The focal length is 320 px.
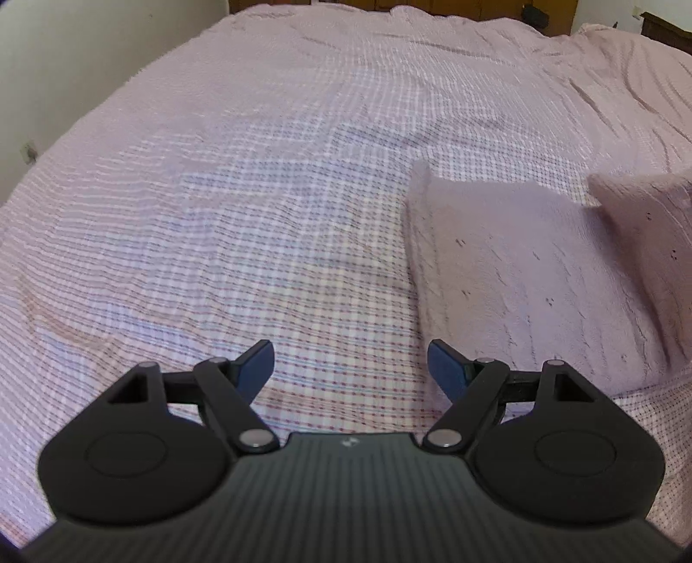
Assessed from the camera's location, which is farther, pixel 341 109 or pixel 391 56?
pixel 391 56

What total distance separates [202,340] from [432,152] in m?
0.317

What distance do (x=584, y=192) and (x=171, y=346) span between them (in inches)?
19.54

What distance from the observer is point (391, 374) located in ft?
0.670

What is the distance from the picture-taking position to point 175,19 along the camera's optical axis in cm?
159.0

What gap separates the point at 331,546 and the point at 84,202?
0.421 m

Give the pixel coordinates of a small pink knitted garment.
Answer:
[528,269]

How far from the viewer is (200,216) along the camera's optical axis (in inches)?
10.80

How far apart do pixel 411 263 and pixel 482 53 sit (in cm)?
81.7

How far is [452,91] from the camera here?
481mm

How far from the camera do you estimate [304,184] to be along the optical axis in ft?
1.001

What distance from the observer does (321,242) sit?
0.881 ft

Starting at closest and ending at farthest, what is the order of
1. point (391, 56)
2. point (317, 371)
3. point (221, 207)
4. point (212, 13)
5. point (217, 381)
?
point (217, 381), point (317, 371), point (221, 207), point (391, 56), point (212, 13)

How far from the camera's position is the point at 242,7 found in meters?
2.197

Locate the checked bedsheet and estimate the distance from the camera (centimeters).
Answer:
[260, 195], 29.5 centimeters

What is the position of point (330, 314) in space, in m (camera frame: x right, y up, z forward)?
(-0.016, -0.032, 0.232)

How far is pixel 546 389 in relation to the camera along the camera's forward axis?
2.90 inches

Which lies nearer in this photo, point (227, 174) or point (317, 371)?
point (317, 371)

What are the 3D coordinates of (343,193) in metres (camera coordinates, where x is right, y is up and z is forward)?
(-0.009, 0.072, 0.302)
